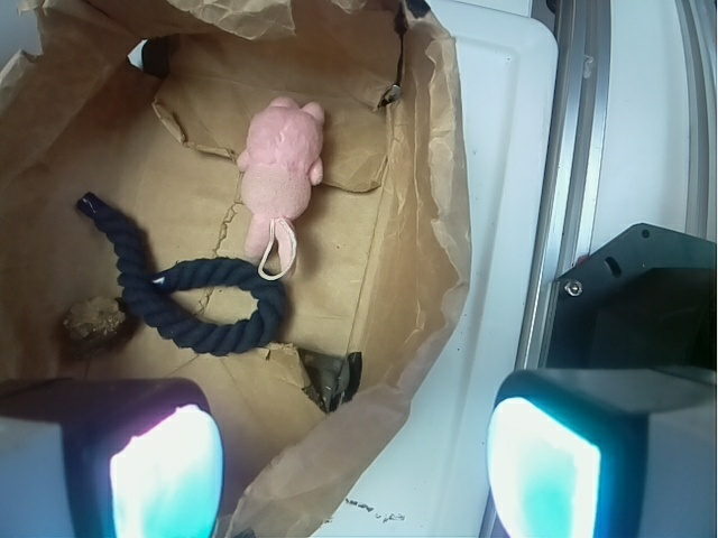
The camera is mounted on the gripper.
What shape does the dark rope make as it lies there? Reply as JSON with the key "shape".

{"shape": "curved, with a loop at one end"}

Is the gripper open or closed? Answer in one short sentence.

The gripper is open, with its two fingers well apart.

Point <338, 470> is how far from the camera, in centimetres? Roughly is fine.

Roughly 10 cm

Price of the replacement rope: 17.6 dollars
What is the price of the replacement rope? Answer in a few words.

17.6 dollars

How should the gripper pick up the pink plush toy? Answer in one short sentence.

Grip it gently around the middle of its soft body and lift it straight up.

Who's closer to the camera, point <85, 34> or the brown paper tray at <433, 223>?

The brown paper tray at <433, 223>

